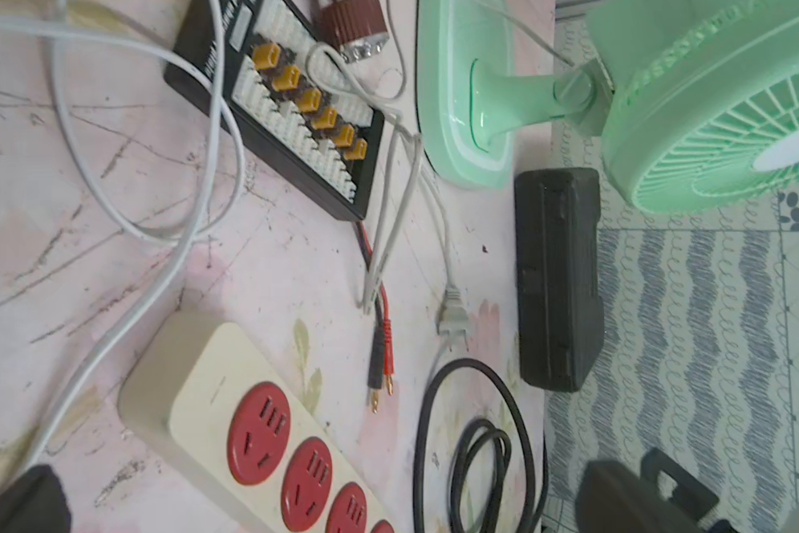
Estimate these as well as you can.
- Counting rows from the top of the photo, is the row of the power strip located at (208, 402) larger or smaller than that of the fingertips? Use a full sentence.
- The row number is smaller for the power strip located at (208, 402).
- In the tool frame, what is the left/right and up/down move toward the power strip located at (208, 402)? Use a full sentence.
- Aligning the claw with the power strip located at (208, 402) in the gripper's frame takes 43 mm to the left and 70 mm down.
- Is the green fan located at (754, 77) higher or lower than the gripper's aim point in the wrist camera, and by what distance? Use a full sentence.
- In the gripper frame, the vertical correction needed to align with the green fan located at (754, 77) is 7 mm up.
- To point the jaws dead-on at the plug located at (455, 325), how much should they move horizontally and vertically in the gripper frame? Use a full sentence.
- The alignment correction needed for the plug located at (455, 325) in the gripper frame is 106 mm to the right and 202 mm down.
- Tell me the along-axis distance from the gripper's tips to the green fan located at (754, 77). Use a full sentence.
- The green fan located at (754, 77) lies ahead of the gripper tips, along the gripper axis, by 219 mm.
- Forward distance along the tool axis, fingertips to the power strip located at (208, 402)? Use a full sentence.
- The forward offset of the power strip located at (208, 402) from the gripper's fingertips along the tool axis is 84 mm.
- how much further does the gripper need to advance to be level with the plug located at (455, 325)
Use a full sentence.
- Projected onto the approach axis, the distance from the fingertips to the plug located at (455, 325) comes to 280 mm.
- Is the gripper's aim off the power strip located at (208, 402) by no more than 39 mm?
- No
